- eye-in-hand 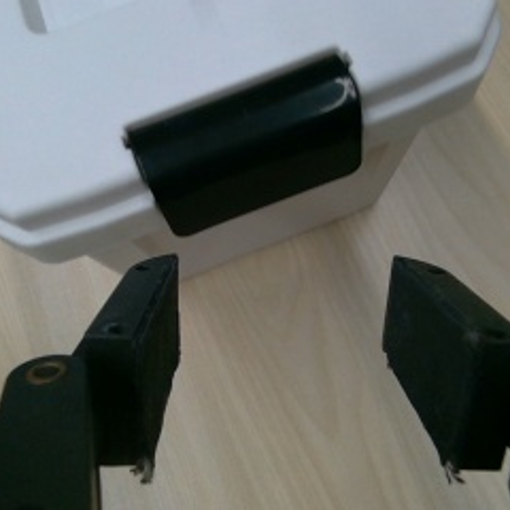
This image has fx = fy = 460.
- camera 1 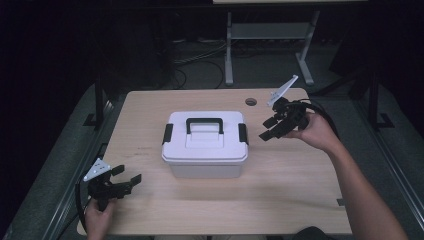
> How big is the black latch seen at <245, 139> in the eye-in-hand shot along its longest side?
67 mm
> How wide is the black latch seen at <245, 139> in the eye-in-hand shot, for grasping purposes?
37 mm
